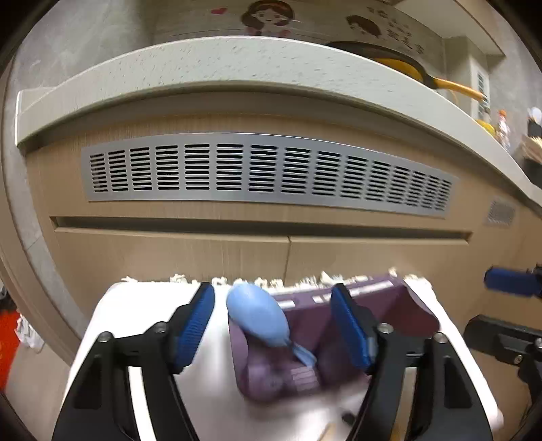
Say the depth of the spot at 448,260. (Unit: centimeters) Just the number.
33.9
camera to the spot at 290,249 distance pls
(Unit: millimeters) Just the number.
286
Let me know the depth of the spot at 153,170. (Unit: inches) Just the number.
8.3
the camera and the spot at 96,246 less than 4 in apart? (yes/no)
no
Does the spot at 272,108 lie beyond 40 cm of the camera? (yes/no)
no
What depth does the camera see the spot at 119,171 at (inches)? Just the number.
8.0
